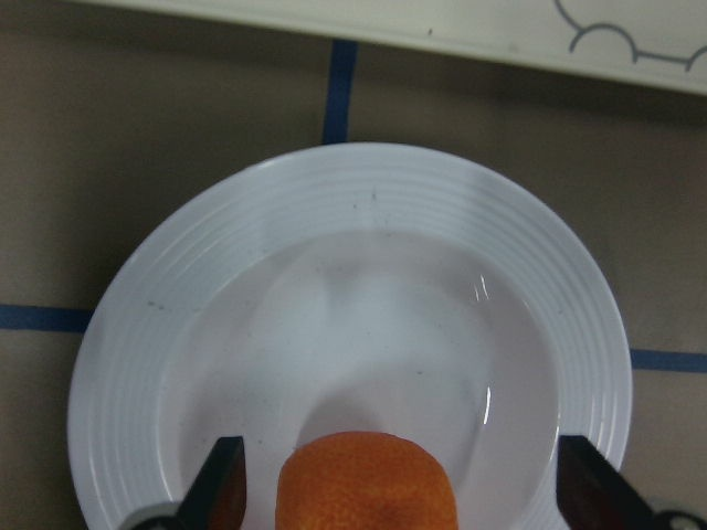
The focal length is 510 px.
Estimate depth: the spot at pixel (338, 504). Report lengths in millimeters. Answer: ~215 mm.
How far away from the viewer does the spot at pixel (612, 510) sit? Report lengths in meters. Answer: ~0.113 m.
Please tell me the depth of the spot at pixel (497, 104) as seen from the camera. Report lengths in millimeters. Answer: ~252 mm.
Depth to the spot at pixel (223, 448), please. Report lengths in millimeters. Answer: ~138 mm.
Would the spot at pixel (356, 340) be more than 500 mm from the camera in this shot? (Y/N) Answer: N.
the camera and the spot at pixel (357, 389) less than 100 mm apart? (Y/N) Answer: N.
